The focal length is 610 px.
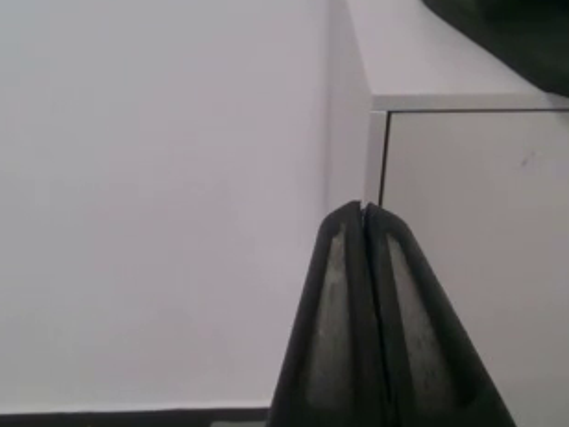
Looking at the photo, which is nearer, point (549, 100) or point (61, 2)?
point (549, 100)

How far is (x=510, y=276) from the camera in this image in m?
0.383

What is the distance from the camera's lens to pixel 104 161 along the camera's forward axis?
0.631m

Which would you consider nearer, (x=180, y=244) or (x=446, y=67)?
(x=446, y=67)

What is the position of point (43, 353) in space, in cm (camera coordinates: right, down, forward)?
(-32.3, 18.9, 80.4)

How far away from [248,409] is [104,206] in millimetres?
397

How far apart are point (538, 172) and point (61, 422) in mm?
792

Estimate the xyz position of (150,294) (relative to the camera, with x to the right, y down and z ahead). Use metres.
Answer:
(-0.165, 0.101, 0.742)

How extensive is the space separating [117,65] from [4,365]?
0.476 m

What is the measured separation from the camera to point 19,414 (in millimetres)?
872

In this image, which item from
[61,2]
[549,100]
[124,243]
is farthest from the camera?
[124,243]

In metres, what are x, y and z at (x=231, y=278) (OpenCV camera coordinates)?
(-0.064, 0.078, 0.725)

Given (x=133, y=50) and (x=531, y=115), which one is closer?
(x=531, y=115)

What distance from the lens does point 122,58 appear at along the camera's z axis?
1.866 feet

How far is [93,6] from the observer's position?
1.775 ft

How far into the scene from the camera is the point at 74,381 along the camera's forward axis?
0.840 m

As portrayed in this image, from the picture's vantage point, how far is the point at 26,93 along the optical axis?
58.5cm

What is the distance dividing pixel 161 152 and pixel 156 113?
0.141 feet

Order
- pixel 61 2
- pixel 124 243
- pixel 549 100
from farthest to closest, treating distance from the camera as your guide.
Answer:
pixel 124 243, pixel 61 2, pixel 549 100

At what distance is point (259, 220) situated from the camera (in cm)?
67.4

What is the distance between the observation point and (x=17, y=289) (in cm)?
73.2

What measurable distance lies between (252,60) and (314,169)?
5.20 inches

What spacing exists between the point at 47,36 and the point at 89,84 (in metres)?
0.054
